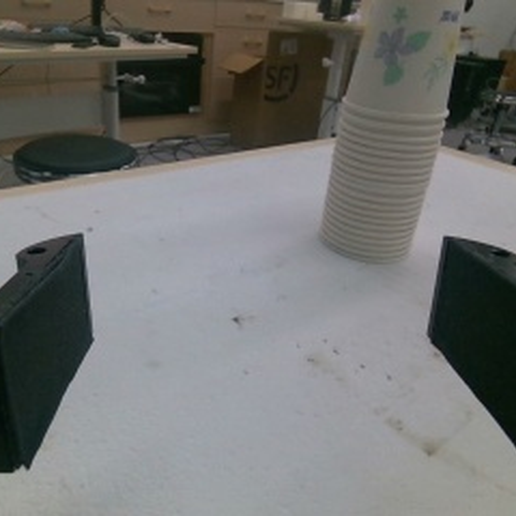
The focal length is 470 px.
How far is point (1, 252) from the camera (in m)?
0.327
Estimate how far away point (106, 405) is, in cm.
21.3
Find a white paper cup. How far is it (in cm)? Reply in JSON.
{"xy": [411, 39], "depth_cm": 28.4}
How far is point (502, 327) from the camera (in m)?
0.083
